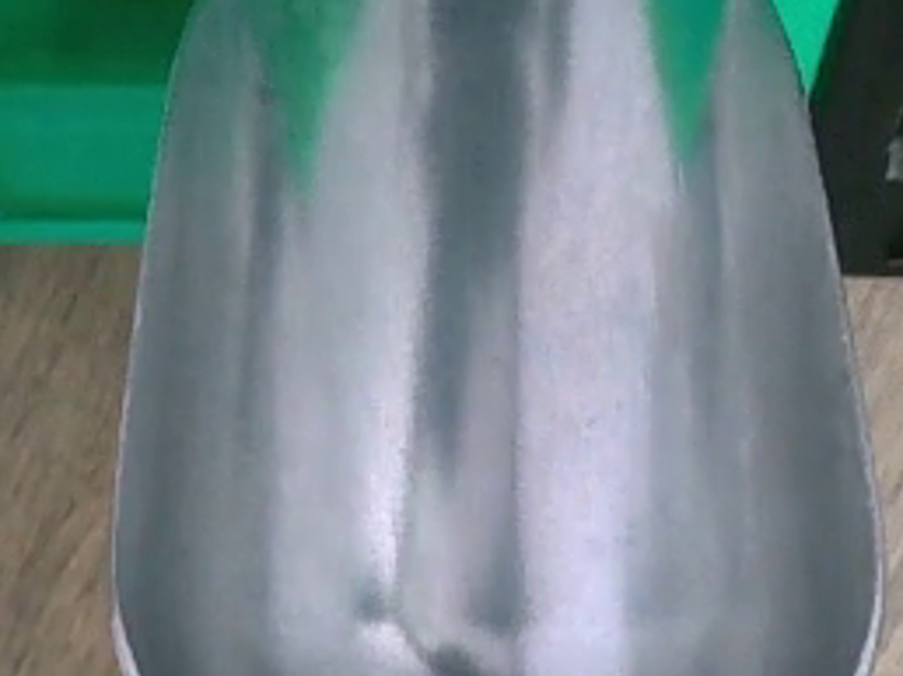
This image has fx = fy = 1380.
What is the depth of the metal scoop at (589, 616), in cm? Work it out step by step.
Physical size ≈ 5.4 cm
Endpoints: (117, 616), (876, 616)
Size in the image = 876 - 117 = 759 px
Distance from the camera = focal length × physical size / size in the image = 1380 × 5.4 / 759 = 9.8 cm
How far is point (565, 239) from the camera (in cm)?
11.1
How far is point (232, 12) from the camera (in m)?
0.120
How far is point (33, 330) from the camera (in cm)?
23.1
